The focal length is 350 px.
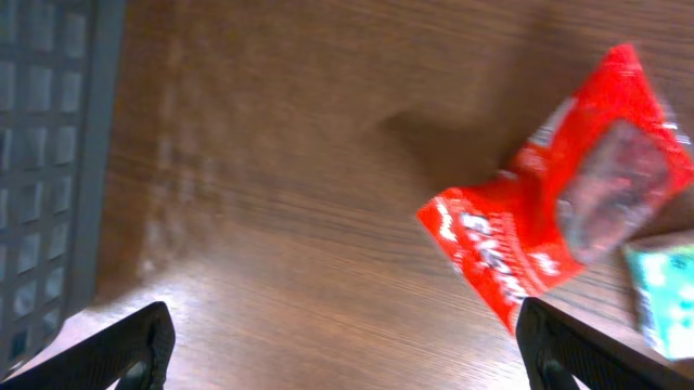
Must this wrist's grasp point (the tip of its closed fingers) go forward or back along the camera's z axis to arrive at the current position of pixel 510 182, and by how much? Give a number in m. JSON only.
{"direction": "forward", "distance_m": 0.119}

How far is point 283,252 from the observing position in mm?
286

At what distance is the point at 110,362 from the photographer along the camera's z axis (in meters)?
0.070

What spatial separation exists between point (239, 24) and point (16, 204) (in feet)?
0.624

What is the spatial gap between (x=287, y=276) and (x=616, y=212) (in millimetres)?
228

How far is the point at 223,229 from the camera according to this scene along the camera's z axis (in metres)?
0.292

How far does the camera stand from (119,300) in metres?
0.323

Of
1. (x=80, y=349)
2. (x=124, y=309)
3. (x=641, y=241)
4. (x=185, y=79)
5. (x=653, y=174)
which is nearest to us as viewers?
(x=80, y=349)

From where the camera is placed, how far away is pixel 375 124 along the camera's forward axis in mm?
256

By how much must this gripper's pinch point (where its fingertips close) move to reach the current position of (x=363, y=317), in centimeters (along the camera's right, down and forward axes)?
(1.4, 6.4, 18.8)

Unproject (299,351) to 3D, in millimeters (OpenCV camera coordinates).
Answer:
(-41, 133, 299)

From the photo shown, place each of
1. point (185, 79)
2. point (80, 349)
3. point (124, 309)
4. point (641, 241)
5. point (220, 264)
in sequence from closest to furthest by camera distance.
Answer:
point (80, 349)
point (641, 241)
point (185, 79)
point (220, 264)
point (124, 309)

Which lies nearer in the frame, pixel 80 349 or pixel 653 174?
pixel 80 349

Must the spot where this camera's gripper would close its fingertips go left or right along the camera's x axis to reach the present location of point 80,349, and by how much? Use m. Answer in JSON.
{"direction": "left", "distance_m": 0.050}

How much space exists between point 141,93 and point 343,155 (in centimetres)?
17.4

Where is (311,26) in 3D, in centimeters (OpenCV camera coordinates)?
(-2.6, -12.2, 25.2)

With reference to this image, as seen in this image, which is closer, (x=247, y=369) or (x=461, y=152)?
(x=461, y=152)

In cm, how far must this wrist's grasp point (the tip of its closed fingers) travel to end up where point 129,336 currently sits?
5.1

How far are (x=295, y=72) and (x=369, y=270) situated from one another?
160 millimetres

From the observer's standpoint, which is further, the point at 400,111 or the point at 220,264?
the point at 220,264

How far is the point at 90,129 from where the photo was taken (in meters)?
0.269

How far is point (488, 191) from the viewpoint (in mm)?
208

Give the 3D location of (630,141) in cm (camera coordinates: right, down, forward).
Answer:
(15.2, -3.0, 18.8)

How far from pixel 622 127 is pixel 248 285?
27.9cm

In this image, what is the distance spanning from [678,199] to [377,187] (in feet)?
0.652

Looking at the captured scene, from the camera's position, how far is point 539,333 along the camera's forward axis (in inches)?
3.34

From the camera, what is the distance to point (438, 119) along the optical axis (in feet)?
0.812
